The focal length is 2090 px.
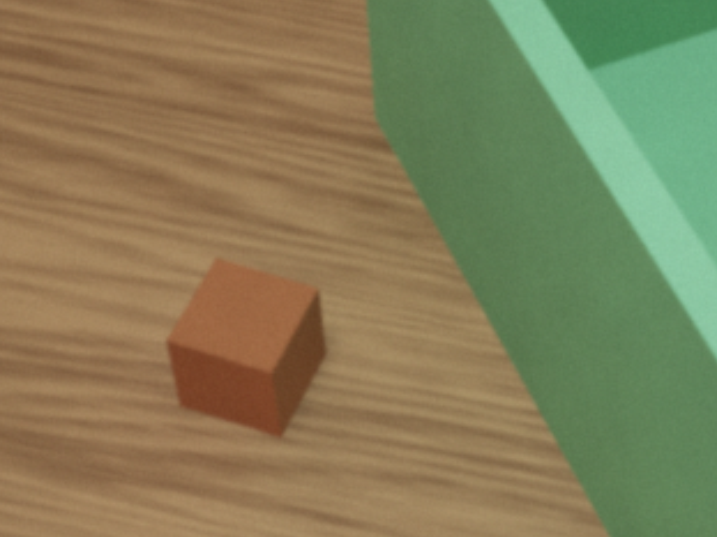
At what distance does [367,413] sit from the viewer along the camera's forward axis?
21.36 inches

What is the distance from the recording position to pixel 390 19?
0.554 m

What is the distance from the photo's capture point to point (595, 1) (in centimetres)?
59.2

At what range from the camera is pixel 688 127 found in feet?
1.956

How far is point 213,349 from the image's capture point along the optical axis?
1.715 feet

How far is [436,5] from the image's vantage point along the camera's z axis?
0.508 m
